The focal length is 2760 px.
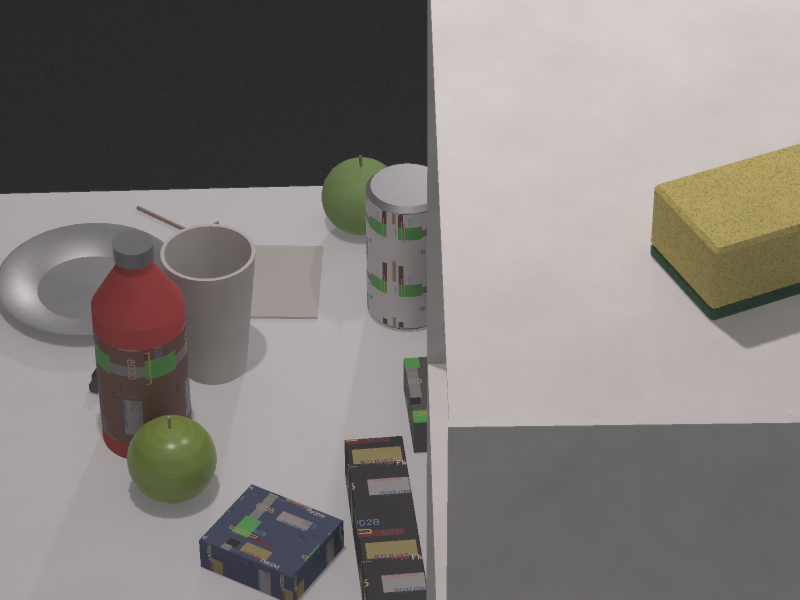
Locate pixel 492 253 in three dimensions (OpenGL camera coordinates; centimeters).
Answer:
(4.4, 2.2, -131.0)

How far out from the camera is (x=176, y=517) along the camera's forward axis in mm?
2045

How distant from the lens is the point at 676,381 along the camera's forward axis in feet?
4.05

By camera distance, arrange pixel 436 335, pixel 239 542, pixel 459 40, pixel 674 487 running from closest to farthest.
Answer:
1. pixel 674 487
2. pixel 459 40
3. pixel 436 335
4. pixel 239 542

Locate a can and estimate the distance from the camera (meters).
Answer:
(397, 246), 2.165 meters

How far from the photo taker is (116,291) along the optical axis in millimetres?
2017

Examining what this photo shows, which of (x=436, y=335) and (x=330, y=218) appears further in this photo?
(x=330, y=218)

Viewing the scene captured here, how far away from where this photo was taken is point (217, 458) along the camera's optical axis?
2.10 metres

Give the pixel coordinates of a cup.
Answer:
(213, 297)

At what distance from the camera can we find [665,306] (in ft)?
4.19

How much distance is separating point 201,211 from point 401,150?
1.69 metres

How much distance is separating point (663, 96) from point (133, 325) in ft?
2.29

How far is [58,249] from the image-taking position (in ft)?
7.51

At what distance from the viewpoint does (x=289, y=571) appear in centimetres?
195.9

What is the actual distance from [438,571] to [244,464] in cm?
54.6

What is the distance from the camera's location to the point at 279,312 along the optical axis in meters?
2.23

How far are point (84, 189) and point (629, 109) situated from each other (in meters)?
2.61

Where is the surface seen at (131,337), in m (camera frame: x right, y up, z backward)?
(-0.196, -0.027, -2.021)

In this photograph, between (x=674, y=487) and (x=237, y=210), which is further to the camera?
(x=237, y=210)
